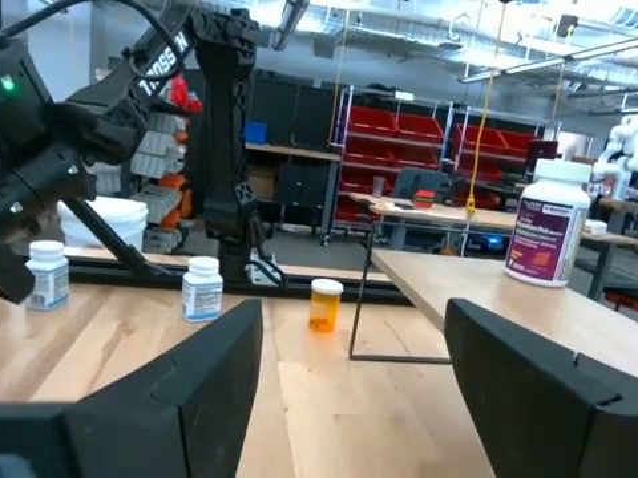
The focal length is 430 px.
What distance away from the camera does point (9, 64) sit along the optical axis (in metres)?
0.318

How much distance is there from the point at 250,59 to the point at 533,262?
1.433 feet

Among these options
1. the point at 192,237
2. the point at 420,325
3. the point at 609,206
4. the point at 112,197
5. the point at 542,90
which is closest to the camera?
the point at 420,325

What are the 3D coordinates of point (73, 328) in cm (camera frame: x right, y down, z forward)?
(-29.9, 11.0, 51.6)

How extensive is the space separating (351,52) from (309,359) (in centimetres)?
487.3

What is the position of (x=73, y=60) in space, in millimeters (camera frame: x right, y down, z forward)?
(-2518, -1834, 4354)

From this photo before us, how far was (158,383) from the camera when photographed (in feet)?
0.206

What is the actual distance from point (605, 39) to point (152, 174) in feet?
15.807

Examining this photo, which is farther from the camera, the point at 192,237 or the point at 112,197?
the point at 192,237

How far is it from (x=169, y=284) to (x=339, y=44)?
186.56 inches

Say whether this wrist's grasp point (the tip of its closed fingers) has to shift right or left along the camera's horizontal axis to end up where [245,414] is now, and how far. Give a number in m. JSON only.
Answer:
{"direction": "left", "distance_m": 0.024}

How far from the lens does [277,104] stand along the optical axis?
4.005 m

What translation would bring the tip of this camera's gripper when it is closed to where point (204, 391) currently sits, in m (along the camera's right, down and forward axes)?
(-0.026, 0.004, -0.044)

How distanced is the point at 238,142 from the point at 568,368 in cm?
61.1

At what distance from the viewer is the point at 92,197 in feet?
1.341

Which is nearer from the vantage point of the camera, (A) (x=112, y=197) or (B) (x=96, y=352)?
(B) (x=96, y=352)

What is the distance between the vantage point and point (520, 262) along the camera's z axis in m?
0.455

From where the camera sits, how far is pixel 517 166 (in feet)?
14.630

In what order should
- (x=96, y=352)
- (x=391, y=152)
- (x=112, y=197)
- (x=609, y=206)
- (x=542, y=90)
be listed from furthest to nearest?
(x=542, y=90), (x=391, y=152), (x=609, y=206), (x=112, y=197), (x=96, y=352)

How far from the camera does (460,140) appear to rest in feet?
14.982

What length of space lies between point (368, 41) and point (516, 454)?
17.316 ft

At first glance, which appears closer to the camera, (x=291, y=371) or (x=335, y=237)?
(x=291, y=371)

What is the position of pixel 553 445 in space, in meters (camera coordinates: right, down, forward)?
(0.036, 0.032, 0.066)

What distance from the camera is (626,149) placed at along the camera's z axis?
2.936m

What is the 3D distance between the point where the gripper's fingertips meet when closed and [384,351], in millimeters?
493

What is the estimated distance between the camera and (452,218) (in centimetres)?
247.1

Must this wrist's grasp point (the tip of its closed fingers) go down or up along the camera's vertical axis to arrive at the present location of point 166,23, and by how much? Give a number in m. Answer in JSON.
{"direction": "up", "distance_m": 0.267}
